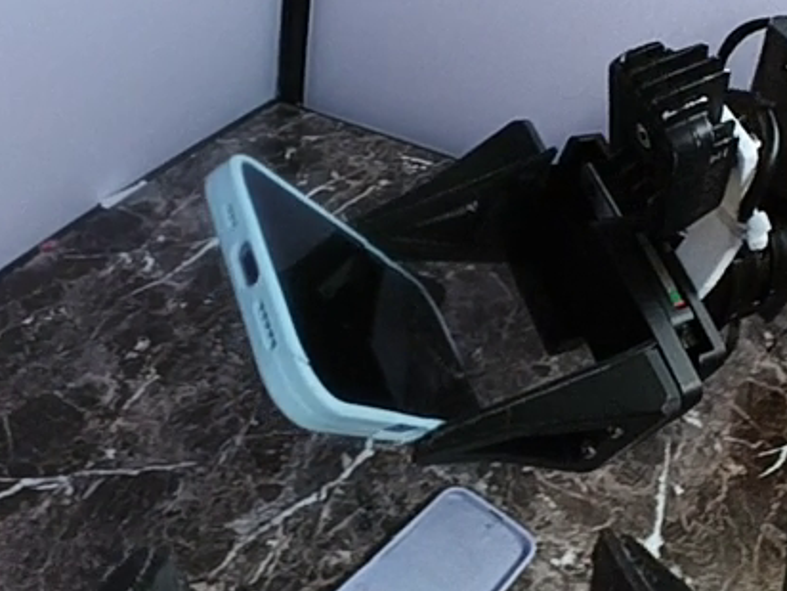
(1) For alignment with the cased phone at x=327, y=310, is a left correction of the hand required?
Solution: yep
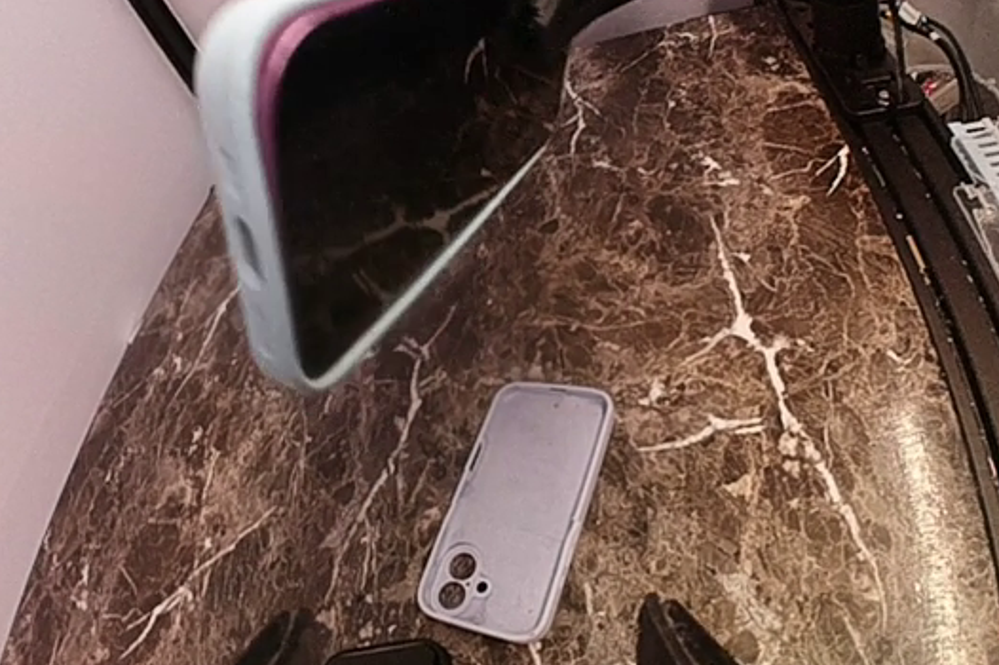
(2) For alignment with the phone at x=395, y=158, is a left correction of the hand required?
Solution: yep
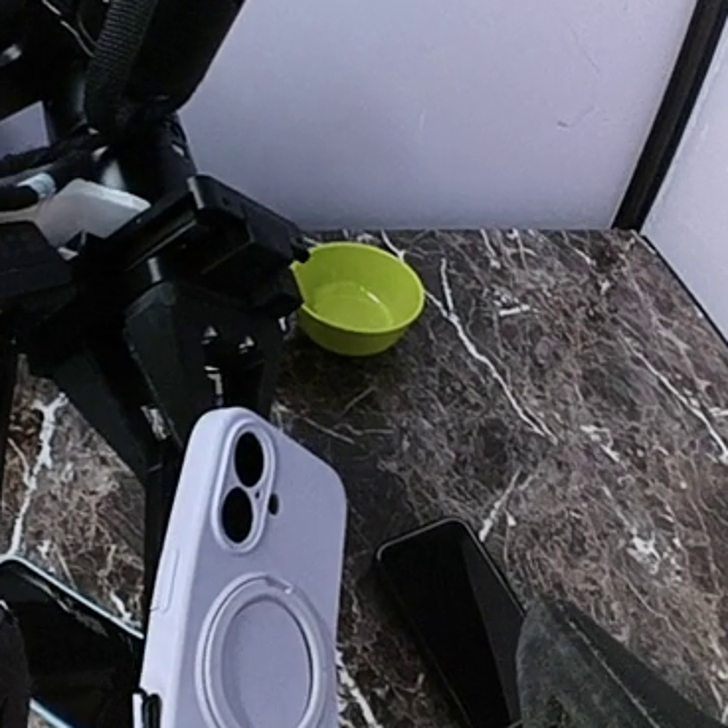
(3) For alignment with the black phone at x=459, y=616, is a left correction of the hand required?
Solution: nope
